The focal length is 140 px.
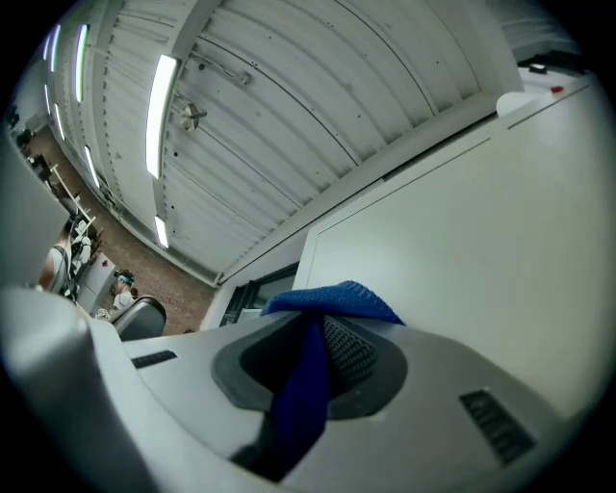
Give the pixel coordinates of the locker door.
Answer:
[481,231]

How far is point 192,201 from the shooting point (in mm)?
1769

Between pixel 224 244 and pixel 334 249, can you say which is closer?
pixel 334 249

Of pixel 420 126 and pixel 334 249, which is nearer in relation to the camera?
pixel 334 249

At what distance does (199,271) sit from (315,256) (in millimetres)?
4675

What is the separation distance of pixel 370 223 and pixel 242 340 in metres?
0.154

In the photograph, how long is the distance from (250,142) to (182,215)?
2.036m

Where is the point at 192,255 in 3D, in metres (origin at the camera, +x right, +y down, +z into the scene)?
(-3.246, 0.381, 3.349)

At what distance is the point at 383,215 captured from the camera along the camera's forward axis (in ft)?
0.478

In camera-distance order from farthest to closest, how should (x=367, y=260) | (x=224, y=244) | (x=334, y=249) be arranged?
(x=224, y=244) > (x=334, y=249) > (x=367, y=260)

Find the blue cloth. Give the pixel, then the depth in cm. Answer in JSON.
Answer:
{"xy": [327, 308], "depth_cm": 9.4}

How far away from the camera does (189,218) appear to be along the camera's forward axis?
2.091 metres

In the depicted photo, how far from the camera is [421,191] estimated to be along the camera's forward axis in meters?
0.121

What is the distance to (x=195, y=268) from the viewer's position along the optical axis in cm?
347.6

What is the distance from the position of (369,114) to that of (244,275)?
3004mm

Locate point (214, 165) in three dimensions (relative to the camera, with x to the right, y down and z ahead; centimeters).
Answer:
(-103.1, -82.4, 129.2)

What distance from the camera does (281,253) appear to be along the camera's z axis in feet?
5.878

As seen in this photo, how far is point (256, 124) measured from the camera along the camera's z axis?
959 millimetres

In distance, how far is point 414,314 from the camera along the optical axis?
0.075 meters
